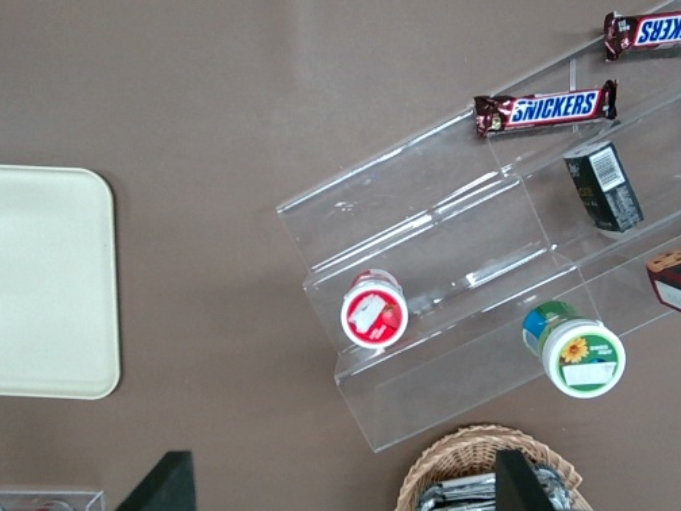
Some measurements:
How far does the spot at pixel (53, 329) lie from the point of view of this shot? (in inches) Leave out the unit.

24.8

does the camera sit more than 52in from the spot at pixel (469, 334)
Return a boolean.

false

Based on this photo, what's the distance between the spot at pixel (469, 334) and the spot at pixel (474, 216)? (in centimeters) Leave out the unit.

12.6

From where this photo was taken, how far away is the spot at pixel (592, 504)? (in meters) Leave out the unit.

0.598

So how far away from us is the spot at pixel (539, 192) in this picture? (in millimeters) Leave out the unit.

552

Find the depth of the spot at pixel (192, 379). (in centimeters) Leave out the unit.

62.1

